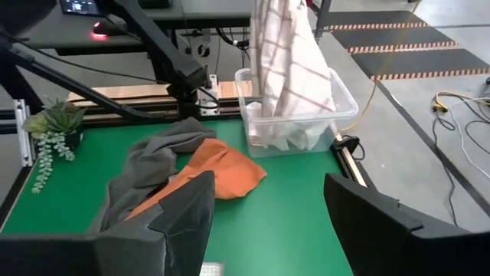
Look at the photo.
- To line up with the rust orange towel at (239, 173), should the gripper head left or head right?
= left
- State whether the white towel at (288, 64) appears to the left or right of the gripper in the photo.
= right
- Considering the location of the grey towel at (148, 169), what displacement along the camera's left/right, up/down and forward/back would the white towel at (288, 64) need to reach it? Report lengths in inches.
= left: 10.6, down: 8.1 and back: 0.7
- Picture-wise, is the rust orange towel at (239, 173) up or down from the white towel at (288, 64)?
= down
